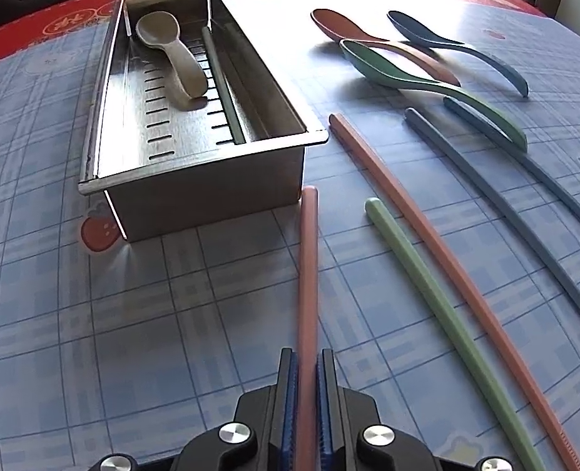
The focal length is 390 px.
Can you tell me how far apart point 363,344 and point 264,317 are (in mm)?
38

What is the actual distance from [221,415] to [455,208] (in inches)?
5.64

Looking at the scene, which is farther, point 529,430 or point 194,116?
point 194,116

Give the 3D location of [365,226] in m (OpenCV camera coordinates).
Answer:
(0.034, -0.004, 0.170)

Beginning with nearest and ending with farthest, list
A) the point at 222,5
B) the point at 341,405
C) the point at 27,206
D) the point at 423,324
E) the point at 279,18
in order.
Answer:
the point at 341,405 → the point at 423,324 → the point at 27,206 → the point at 222,5 → the point at 279,18

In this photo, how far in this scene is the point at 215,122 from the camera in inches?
8.50

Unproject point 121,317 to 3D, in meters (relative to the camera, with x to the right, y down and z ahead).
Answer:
(-0.066, 0.031, 0.138)

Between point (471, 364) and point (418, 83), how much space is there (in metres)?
0.183

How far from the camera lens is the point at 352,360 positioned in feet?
0.427

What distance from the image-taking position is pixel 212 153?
137 millimetres

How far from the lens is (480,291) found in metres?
0.150

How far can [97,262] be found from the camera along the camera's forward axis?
0.153 meters

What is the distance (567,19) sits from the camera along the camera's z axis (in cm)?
132.3

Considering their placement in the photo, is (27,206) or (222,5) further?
(222,5)

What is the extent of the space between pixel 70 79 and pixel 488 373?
345mm

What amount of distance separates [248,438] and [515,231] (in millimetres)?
165

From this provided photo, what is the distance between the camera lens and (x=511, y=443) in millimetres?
108

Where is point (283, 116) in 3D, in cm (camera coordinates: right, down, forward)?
(-0.3, -5.5, 17.3)

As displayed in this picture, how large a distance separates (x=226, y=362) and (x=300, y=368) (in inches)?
1.02

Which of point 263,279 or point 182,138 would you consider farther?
point 182,138

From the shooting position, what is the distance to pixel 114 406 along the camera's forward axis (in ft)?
0.378

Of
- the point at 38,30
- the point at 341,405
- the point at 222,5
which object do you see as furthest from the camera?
the point at 38,30

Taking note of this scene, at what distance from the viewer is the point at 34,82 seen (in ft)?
0.877
